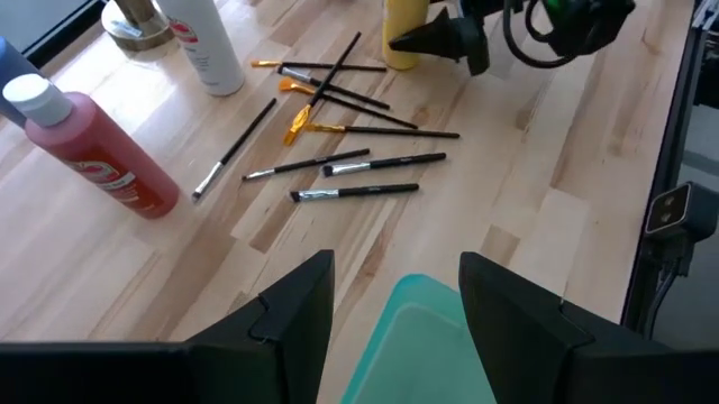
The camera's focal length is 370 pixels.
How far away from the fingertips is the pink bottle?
Approx. 0.272 metres

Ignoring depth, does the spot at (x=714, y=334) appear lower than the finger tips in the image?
Yes

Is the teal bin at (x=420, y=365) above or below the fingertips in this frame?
Below

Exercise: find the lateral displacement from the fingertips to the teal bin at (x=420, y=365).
Right 0.040 metres

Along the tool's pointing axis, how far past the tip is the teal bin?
Approx. 0.148 metres

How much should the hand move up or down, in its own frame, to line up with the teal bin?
Down 0.179 metres

